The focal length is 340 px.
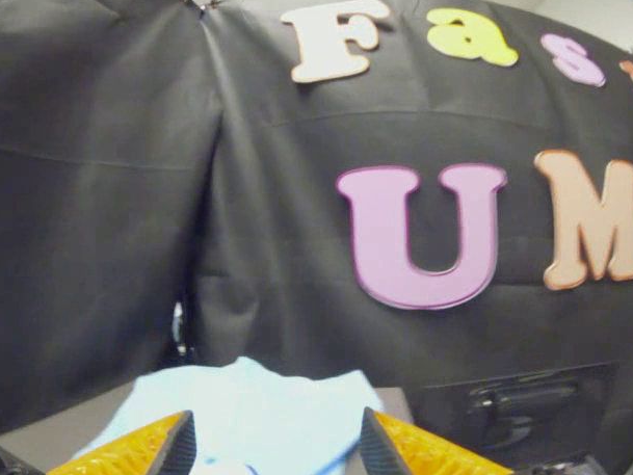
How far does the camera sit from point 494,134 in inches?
21.84

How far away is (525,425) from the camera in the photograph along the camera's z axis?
0.338 m

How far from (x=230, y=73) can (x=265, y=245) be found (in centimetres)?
44.9

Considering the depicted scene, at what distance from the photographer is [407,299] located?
0.593 metres

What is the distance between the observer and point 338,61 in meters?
0.621

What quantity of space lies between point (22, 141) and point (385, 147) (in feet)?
1.877

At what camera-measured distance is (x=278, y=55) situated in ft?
2.129

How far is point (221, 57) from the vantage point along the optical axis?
0.661m

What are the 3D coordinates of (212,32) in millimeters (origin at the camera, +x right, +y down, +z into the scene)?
(-233, -594, 666)

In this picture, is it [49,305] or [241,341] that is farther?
[241,341]

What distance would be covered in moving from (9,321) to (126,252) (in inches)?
8.28

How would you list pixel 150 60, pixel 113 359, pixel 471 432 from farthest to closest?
pixel 150 60 > pixel 113 359 > pixel 471 432

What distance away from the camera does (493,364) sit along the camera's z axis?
55.3cm

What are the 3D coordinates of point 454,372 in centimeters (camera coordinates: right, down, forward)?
(27.4, 28.7, 57.0)

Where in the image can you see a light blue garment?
(253, 460)

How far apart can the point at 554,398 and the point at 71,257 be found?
694 mm

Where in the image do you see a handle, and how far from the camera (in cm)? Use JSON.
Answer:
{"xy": [516, 407], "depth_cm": 34.4}

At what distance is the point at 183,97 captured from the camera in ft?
1.844

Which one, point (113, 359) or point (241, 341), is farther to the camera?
point (241, 341)
